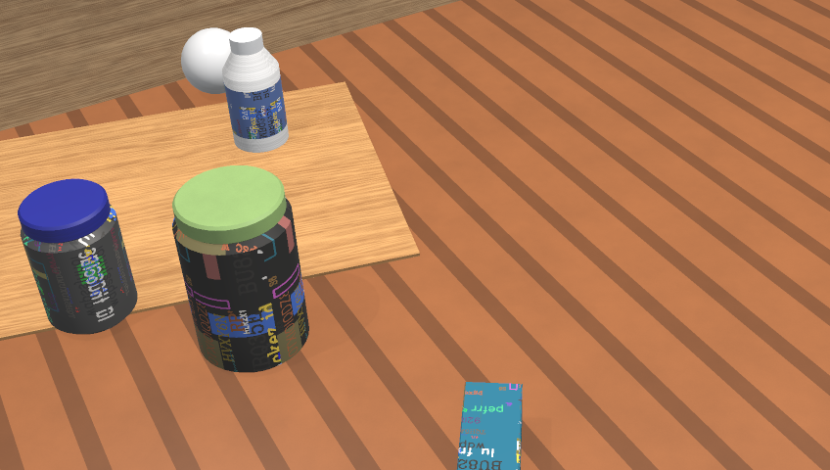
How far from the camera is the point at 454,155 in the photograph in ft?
3.362

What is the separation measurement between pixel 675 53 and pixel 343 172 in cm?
39.9

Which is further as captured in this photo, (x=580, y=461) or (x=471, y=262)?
(x=471, y=262)

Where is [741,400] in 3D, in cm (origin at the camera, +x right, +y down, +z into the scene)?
(22.6, 11.5, 75.9)

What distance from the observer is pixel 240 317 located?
30.14 inches

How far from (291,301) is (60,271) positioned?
6.78 inches

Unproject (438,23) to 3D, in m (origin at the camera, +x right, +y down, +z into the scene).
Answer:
(0.026, -0.241, 1.245)

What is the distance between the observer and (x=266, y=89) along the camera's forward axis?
100.5cm

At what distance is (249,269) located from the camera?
0.743m

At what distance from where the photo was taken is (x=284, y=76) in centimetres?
116.2

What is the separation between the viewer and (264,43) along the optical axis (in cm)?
286.8

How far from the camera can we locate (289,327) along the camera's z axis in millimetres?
792

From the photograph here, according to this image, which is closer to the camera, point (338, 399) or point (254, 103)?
point (338, 399)

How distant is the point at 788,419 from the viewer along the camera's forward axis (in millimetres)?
743

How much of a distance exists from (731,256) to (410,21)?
52.0cm

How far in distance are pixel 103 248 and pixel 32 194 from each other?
6.9 cm

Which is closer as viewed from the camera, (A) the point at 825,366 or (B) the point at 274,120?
(A) the point at 825,366
